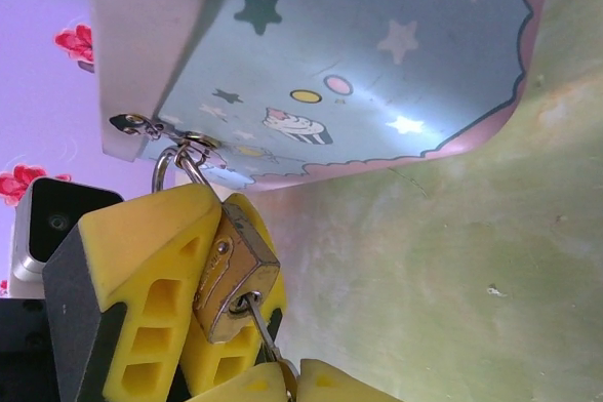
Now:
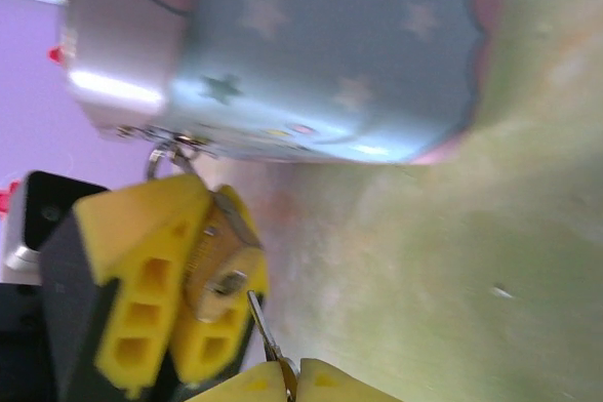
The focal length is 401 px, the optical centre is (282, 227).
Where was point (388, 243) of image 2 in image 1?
[397, 244]
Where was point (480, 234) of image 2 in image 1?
[478, 241]
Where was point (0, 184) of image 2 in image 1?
[5, 167]
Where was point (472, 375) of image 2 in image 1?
[466, 358]
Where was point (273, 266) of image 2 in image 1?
[283, 259]
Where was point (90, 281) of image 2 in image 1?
moved
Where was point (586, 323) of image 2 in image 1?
[558, 316]
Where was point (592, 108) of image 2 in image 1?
[572, 147]
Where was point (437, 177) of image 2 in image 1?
[443, 191]
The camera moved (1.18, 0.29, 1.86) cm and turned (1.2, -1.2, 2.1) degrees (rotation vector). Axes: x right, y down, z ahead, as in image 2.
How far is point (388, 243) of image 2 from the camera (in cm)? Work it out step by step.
Same point in image 1: (397, 244)
Lens distortion: small
Corrected for the turn = (397, 244) rotated by (-1.2, 1.2, -2.1) degrees = (407, 248)
Shift in x = 407 - 388 = 19 px
Pixels from centre = 407 - 282 = 125 px
Depth = (focal length * move right - pixels from centre * move ahead) / shift = (401 * 1.18 - 125 * 1.86) / 19 = (473.18 - 232.5) / 19 = 240.68 / 19 = 12.7 cm
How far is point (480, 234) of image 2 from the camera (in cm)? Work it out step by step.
Same point in image 1: (478, 241)
Lens distortion: small
Corrected for the turn = (478, 241) rotated by (-1.2, 1.2, -2.1) degrees = (489, 242)
Shift in x = 489 - 480 = 9 px, too small to triangulate
Depth by eye: about 9.6 cm
